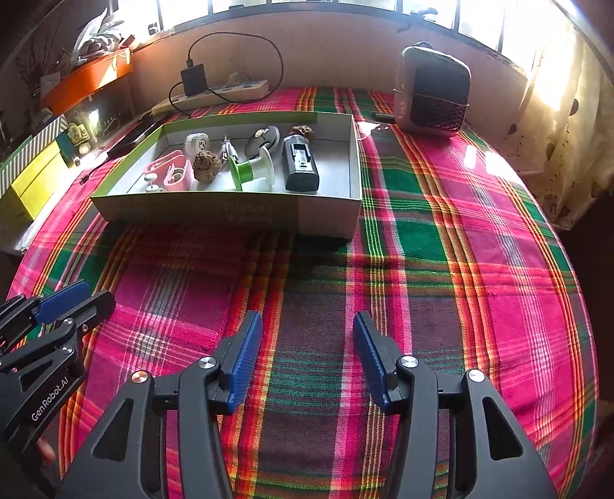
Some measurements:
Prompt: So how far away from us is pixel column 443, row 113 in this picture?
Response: about 237 mm

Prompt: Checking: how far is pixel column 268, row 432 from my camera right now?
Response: about 91 mm

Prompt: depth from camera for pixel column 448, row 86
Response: about 206 mm

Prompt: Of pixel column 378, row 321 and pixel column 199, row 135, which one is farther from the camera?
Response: pixel column 199, row 135

